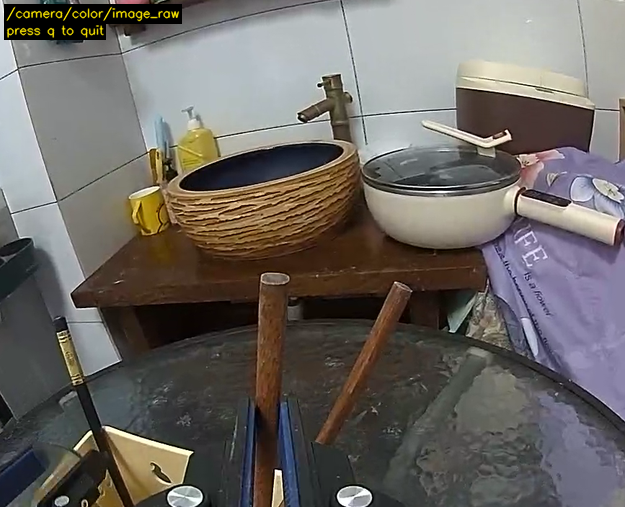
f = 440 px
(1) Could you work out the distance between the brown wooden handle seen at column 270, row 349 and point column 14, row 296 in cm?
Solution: 96.9
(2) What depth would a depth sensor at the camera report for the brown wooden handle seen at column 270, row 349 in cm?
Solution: 11.7
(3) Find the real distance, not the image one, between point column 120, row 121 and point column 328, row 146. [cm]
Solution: 54.6
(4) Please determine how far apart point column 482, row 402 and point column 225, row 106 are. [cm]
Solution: 94.4
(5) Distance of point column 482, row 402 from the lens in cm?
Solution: 41.0
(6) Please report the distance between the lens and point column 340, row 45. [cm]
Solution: 98.4
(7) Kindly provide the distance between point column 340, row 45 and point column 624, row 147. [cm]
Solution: 77.9
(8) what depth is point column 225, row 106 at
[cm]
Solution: 108.7
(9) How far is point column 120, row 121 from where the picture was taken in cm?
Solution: 104.3
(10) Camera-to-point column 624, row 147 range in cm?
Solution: 93.5
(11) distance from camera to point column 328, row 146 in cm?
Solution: 95.2
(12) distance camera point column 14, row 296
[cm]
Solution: 83.1
